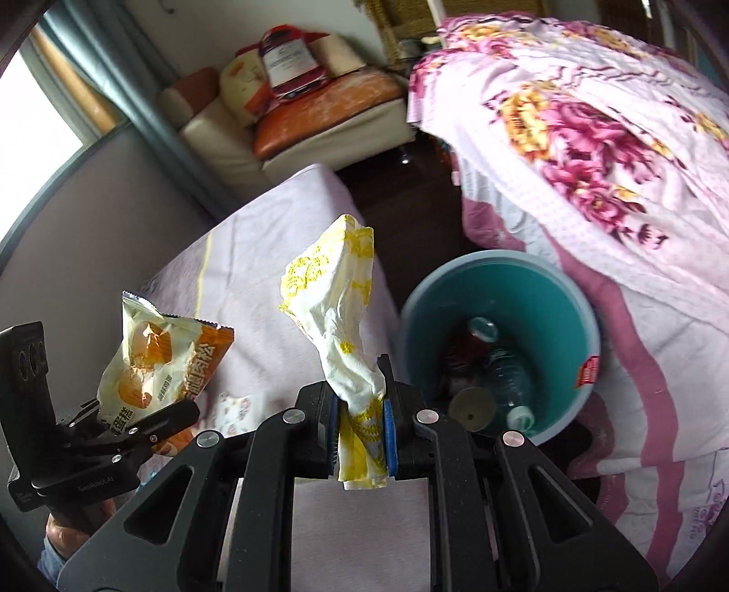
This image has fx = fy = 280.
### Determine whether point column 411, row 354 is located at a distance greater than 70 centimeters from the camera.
No.

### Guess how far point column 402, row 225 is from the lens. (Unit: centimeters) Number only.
106.5

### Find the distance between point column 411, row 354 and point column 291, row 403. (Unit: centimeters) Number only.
14.9

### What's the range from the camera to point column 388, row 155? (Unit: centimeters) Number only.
125.9

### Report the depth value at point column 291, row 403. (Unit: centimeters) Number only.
25.5

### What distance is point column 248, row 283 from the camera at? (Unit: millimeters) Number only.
373

